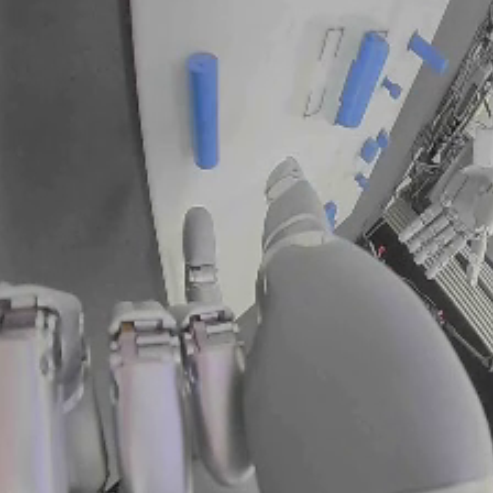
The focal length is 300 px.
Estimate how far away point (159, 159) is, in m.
0.14
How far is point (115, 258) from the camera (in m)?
0.17
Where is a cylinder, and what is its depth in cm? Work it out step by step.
Position in the image: (203, 108)
Opposite edges: (201, 53), (206, 167)
Size in the image = sqrt((206 - 201)**2 + (167 - 53)**2) = 114 px
Real size ~ 5.0 cm
Distance = focal length * real size / size in the image = 300 * 5.0 / 114 = 13.2 cm
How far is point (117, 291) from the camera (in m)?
0.19
